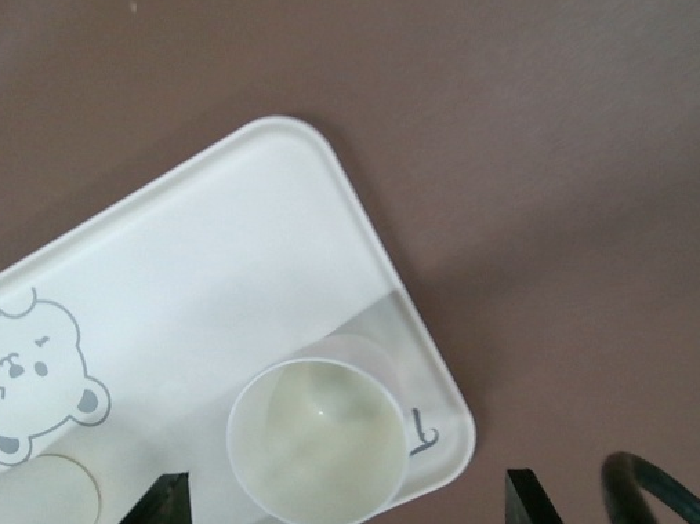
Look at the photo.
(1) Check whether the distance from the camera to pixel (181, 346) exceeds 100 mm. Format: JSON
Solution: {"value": true}
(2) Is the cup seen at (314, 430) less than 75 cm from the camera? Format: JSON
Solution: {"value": true}
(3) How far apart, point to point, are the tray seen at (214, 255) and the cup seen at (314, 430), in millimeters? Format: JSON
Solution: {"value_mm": 115}
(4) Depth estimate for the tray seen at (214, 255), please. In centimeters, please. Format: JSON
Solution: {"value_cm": 30.5}
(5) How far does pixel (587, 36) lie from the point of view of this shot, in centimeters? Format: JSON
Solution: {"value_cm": 26.5}
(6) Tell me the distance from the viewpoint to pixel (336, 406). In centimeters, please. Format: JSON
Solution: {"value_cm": 30.3}
